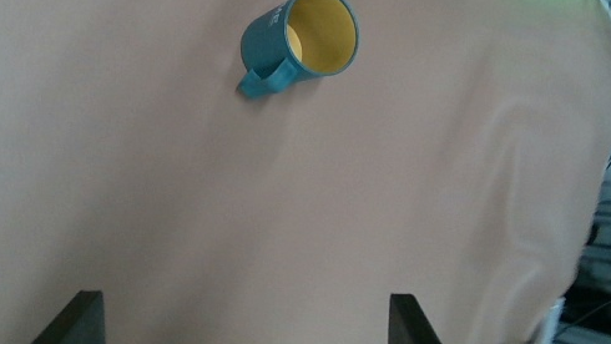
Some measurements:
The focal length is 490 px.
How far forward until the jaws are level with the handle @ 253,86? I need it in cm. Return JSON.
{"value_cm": 31}
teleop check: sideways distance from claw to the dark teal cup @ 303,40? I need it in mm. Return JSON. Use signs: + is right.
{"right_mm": 36}
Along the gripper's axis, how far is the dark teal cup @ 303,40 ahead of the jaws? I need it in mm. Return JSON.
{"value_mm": 344}
